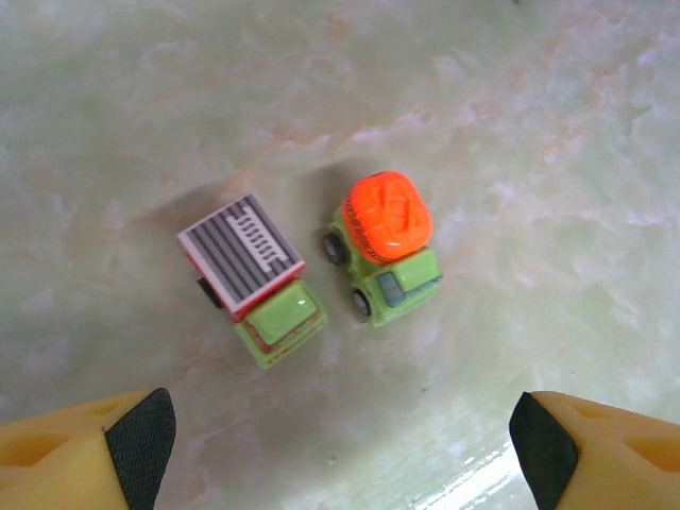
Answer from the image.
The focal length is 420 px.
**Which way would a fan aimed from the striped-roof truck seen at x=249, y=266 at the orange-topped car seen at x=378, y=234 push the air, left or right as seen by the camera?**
right

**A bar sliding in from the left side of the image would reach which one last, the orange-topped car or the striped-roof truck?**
the orange-topped car

